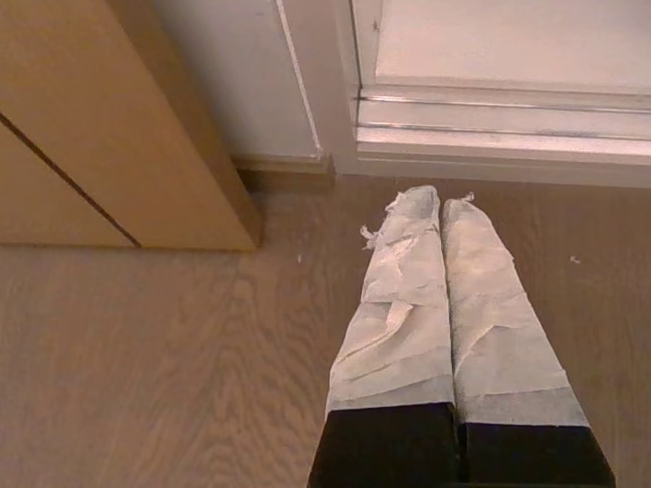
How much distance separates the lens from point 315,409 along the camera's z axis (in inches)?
28.09

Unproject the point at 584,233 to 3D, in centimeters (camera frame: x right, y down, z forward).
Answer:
(35.0, -1.4, 75.7)

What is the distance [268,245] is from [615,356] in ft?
1.53

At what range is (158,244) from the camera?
2.572 feet

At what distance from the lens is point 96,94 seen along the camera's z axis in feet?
1.57

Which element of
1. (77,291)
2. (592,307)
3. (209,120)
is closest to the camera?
(209,120)

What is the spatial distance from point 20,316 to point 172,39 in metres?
0.45

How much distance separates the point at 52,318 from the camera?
802 millimetres

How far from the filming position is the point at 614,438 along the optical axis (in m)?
0.65

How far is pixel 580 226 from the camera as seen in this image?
761mm

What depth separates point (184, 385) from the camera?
0.74 meters

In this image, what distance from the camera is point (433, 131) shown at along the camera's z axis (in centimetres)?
76.6

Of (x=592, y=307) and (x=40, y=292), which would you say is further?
(x=40, y=292)

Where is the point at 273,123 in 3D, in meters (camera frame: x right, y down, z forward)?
(-0.061, -0.145, 0.713)

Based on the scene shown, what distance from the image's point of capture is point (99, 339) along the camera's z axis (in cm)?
78.2

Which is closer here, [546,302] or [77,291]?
[546,302]

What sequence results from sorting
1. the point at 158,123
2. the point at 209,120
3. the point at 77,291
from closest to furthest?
the point at 158,123
the point at 209,120
the point at 77,291

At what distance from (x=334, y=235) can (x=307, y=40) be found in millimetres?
293

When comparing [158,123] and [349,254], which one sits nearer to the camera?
[158,123]

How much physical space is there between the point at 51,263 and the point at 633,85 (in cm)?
82.7

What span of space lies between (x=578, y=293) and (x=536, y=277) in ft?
0.18

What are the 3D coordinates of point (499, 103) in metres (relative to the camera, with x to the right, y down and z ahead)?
(0.236, -0.191, 0.769)

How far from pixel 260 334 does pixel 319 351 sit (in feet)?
0.26
